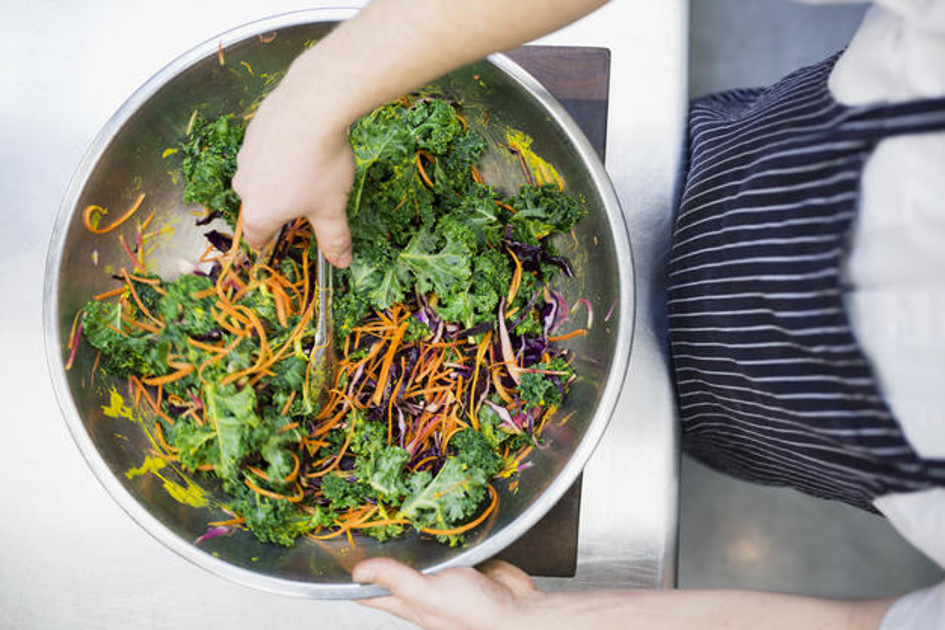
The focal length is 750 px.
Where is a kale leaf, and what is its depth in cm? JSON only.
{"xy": [213, 163], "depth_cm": 58.6}
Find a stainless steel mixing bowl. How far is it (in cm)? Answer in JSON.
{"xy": [162, 188], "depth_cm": 61.5}
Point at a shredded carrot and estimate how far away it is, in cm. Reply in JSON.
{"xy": [388, 361], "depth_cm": 62.3}
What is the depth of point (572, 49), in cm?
67.6
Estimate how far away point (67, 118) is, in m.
0.695
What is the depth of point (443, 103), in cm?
60.4
